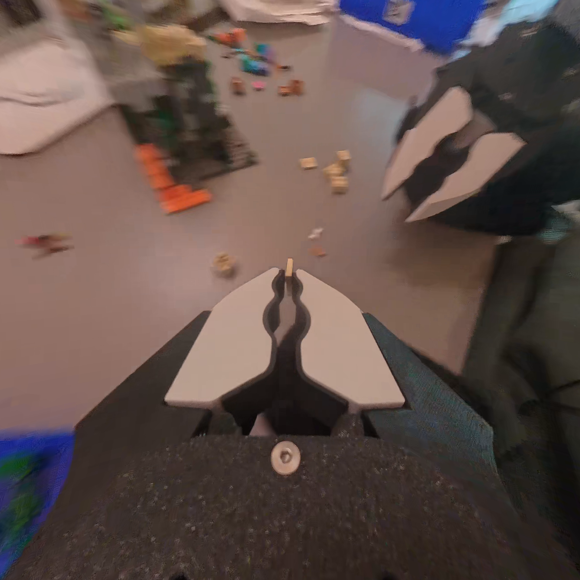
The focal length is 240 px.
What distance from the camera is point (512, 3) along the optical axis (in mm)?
668

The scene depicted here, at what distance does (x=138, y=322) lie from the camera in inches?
8.67

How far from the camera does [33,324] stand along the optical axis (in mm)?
211

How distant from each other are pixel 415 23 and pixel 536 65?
482 millimetres

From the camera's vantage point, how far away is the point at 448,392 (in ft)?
0.218

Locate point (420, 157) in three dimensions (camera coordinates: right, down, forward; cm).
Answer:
(10.7, -10.8, 19.9)

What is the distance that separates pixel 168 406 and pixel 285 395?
0.142 metres

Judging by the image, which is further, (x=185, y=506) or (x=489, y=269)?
(x=489, y=269)

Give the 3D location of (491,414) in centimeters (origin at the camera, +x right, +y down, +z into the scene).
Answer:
(16.6, 10.3, 20.1)

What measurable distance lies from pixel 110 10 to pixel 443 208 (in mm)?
330

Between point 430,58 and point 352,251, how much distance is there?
509mm

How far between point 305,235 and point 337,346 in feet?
0.695

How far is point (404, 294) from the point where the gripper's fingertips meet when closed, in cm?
16.8

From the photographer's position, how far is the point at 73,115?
1.013ft

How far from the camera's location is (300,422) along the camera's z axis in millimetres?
183

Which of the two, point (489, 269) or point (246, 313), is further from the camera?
point (489, 269)

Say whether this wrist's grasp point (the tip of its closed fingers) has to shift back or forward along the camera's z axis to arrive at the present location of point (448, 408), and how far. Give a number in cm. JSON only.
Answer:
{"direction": "back", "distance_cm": 8.1}

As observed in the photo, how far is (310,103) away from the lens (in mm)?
377

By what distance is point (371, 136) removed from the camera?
0.358m

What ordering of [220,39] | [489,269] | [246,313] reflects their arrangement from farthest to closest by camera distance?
[220,39], [489,269], [246,313]

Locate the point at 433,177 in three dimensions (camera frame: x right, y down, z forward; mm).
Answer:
(163, -129, 277)

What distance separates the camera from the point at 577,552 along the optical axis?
0.161 m

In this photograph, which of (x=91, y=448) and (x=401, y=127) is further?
(x=401, y=127)

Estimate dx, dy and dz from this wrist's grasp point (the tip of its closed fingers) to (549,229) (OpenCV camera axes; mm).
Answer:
(365, -75, 197)

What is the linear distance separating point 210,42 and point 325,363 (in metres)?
0.585

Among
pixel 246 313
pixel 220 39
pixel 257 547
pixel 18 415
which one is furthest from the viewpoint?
pixel 220 39

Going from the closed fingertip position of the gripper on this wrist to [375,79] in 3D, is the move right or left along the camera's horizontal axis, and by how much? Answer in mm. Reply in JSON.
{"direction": "right", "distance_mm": 151}
